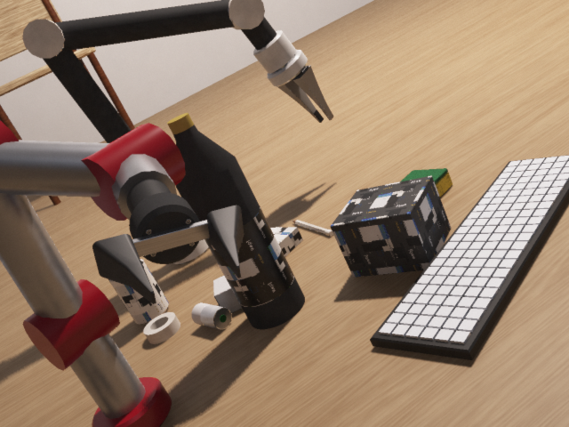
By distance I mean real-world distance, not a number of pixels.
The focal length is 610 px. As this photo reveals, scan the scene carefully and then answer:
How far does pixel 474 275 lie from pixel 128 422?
45.1 centimetres

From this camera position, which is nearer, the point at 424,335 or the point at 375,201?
the point at 424,335

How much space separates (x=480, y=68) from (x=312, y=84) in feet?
1.94

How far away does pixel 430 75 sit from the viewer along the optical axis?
1706mm

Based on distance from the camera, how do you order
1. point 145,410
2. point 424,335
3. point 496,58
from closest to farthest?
point 424,335, point 145,410, point 496,58

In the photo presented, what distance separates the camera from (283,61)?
3.811 ft

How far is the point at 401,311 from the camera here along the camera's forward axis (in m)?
0.73

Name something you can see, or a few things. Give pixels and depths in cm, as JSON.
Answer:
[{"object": "box", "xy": [392, 228], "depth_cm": 80.9}, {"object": "pencil", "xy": [314, 228], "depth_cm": 108.5}, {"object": "battery", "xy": [212, 316], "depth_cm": 90.6}]

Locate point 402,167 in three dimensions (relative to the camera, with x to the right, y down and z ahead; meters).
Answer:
(0.228, -0.089, 1.184)

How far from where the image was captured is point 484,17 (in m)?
2.08

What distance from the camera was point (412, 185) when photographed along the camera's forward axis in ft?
2.82

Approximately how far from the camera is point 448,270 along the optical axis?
0.76m

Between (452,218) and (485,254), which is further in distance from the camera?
(452,218)

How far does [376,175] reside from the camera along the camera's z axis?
3.951 ft

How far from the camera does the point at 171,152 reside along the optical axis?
2.109 ft

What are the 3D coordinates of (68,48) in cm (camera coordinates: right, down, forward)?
(-37.9, -28.9, 109.0)

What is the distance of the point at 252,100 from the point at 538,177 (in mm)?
1818

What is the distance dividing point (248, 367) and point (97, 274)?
2.341 feet
